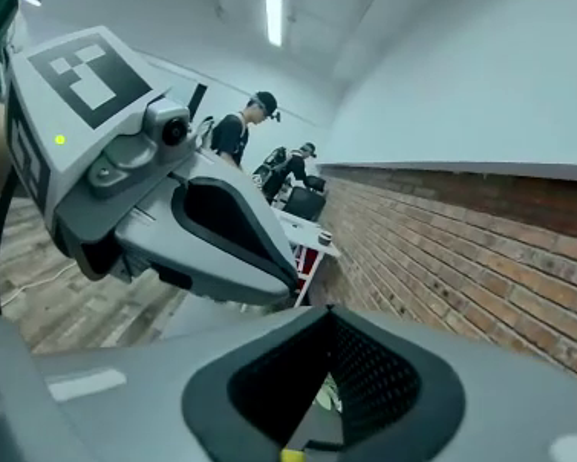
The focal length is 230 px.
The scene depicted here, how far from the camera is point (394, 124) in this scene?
1.355 metres

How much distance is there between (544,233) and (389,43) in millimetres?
2876

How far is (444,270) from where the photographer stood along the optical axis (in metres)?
0.781

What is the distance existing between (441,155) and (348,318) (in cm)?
97.7

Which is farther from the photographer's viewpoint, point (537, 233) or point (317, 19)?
point (317, 19)

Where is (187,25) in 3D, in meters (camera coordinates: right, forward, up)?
(-2.091, 3.271, 3.696)

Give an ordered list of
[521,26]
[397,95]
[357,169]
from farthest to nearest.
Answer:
1. [357,169]
2. [397,95]
3. [521,26]

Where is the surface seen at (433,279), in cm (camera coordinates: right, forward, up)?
(57.6, 82.7, -21.4)

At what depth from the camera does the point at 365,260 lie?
4.772ft

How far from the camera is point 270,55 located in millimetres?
3641

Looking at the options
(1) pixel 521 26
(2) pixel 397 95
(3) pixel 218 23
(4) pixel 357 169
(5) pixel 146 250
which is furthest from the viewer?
(3) pixel 218 23

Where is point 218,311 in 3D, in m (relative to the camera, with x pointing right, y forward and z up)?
(-0.194, 0.635, -0.220)

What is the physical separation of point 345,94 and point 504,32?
12.282 ft

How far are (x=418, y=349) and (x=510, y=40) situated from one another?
116.1cm

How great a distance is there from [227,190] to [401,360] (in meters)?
0.137

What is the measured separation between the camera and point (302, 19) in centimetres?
243.7

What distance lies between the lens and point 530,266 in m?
0.443

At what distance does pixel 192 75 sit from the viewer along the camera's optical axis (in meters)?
3.678

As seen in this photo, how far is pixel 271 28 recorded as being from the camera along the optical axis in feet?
8.426

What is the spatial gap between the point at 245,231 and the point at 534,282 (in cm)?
74.7

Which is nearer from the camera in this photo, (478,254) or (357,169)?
(478,254)

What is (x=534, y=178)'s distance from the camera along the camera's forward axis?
463mm

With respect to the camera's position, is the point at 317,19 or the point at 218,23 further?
the point at 218,23
